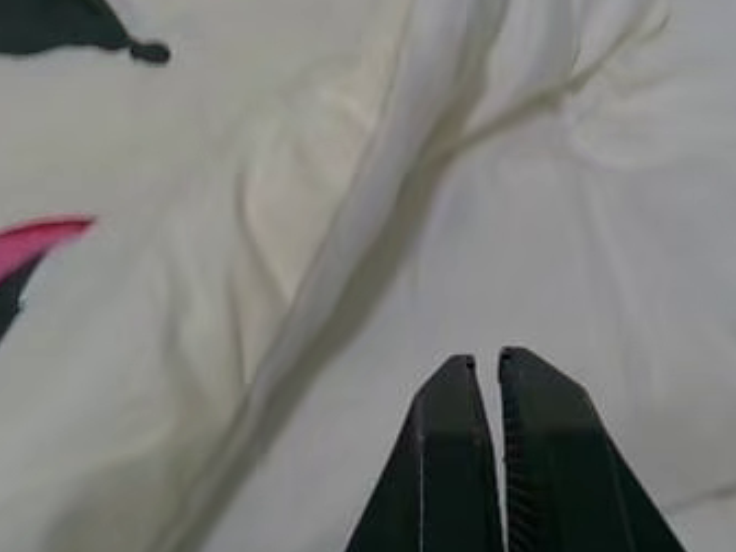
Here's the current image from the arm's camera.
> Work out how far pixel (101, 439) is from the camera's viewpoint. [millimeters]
203
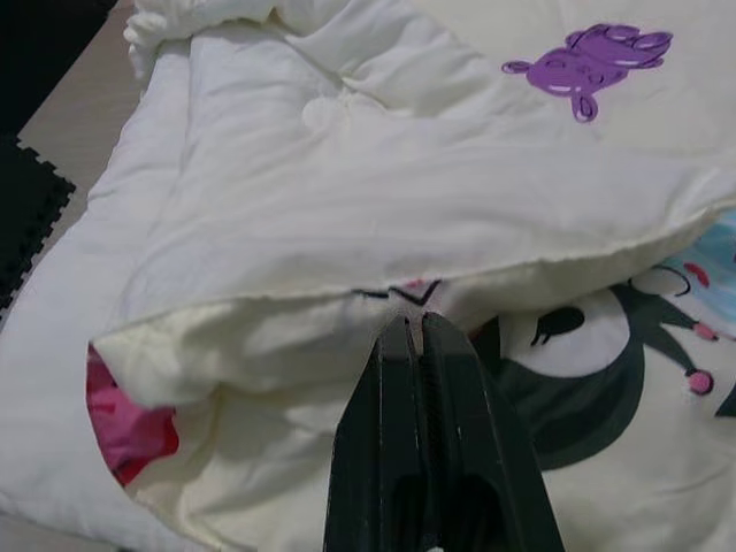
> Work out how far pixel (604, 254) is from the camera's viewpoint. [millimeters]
185
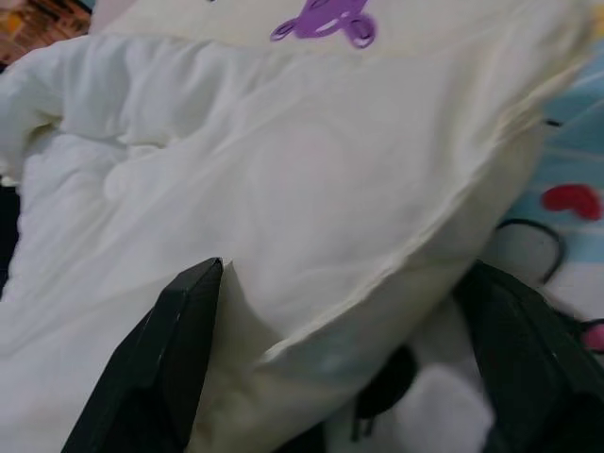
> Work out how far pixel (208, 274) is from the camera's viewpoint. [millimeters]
100
